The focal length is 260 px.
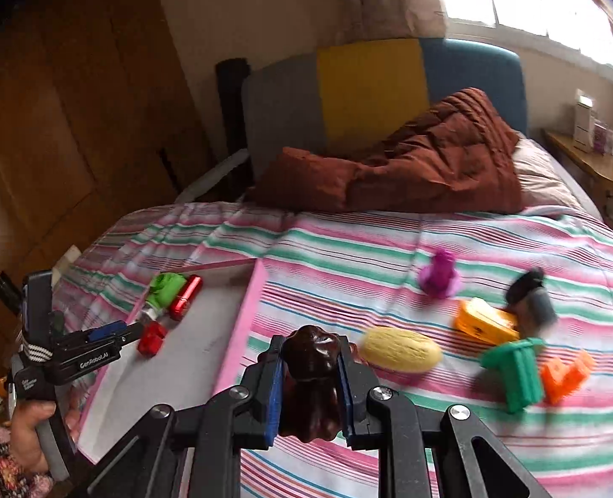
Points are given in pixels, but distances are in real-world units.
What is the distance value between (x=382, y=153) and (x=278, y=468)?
535 mm

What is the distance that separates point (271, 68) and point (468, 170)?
2.951ft

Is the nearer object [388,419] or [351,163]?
[388,419]

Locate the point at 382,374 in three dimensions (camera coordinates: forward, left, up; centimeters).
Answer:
(20.3, -6.7, -10.9)

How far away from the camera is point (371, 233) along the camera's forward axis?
0.36 metres

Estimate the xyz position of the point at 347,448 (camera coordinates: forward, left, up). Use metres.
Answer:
(0.156, -0.032, -0.153)

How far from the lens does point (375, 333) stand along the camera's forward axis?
0.706 ft

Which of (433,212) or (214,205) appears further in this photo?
(214,205)

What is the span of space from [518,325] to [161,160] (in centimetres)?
147.9

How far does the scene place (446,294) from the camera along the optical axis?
0.847 ft

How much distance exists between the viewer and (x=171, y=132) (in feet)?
3.90

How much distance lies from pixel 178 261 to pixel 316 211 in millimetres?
262

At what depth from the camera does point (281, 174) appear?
0.42 m

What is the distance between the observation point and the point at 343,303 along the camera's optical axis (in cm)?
27.7

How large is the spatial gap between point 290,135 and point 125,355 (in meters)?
0.93

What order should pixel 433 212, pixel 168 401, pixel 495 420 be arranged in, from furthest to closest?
pixel 433 212 > pixel 168 401 > pixel 495 420

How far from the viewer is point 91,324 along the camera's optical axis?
346 mm

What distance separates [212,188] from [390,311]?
869 millimetres

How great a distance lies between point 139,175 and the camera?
1049mm

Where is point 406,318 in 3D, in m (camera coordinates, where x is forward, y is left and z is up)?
(0.247, -0.103, -0.070)

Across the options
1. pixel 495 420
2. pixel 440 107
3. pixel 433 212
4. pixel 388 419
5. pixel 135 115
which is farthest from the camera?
pixel 135 115

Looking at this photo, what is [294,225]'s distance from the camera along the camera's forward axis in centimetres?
41.2

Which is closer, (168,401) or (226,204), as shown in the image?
(168,401)
